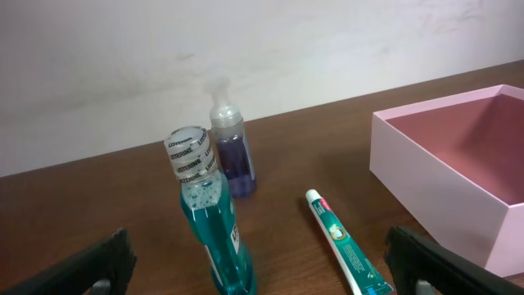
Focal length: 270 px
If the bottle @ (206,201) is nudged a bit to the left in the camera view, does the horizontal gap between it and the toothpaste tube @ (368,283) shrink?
no

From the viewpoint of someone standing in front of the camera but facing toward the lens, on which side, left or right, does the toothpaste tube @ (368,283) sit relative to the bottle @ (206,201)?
left

